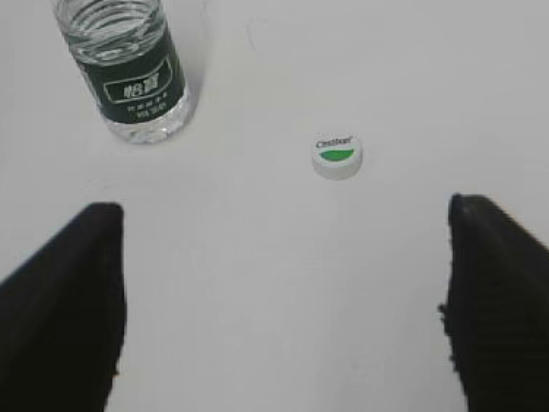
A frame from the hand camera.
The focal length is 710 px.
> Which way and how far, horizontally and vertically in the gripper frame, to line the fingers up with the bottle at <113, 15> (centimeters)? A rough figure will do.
To center the bottle at <113, 15> on the tool axis, the gripper moves 9 centimeters left and 4 centimeters down.
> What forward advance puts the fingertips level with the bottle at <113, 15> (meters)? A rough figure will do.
The remaining forward travel before the fingers are even with the bottle at <113, 15> is 0.28 meters.
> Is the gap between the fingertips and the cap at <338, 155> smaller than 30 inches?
Yes.
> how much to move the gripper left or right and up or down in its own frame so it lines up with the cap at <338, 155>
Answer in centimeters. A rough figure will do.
Aligning the claw with the cap at <338, 155> in the tool frame takes 4 centimeters right and 13 centimeters down.
